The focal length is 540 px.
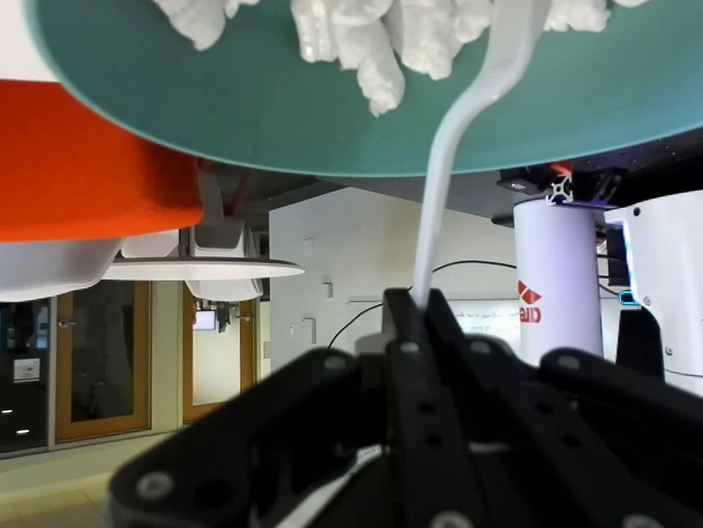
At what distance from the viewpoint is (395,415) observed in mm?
96

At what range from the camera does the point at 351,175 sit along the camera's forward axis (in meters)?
0.201

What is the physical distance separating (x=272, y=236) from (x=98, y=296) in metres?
1.780

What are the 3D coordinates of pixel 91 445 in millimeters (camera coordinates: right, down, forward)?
(-2145, 1499, 4296)

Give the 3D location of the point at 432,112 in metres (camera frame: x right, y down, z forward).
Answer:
(0.028, -0.054, 0.193)

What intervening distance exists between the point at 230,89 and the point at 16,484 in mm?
4790

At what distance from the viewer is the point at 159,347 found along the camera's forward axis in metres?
4.596

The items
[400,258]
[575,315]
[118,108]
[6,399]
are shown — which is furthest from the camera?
[6,399]

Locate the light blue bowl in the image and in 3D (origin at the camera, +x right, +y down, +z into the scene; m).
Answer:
(280,139), at (-0.025, -0.043, 0.185)

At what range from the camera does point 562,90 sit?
177 mm

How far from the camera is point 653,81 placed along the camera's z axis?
6.39 inches

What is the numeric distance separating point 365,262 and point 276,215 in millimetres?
947

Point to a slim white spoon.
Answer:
[437,169]

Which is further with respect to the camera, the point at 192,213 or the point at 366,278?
the point at 366,278

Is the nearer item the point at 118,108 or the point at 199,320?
the point at 118,108

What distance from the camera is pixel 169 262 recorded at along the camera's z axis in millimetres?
1576

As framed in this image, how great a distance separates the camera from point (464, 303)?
274.8 centimetres

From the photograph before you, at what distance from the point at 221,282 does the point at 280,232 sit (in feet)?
4.428

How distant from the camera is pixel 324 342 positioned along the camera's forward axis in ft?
11.490
